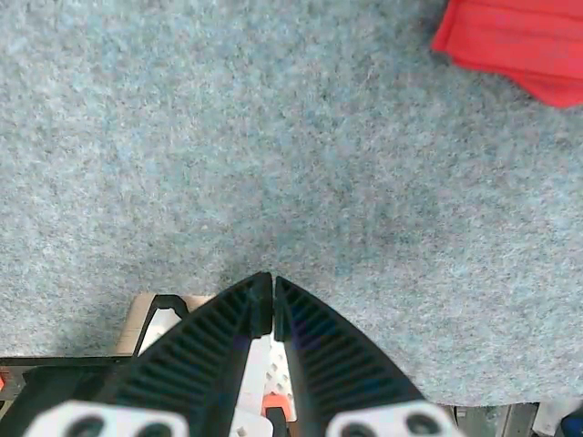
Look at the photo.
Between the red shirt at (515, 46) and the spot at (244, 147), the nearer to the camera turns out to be the red shirt at (515, 46).
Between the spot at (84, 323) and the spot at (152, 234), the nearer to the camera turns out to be the spot at (152, 234).
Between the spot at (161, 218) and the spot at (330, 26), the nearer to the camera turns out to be the spot at (330, 26).
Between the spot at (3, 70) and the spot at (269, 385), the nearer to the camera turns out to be the spot at (3, 70).
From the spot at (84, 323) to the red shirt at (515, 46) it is 26.6 cm.
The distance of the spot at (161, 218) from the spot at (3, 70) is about 9.2 cm.
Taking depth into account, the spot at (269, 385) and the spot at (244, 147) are 14.6 cm apart.
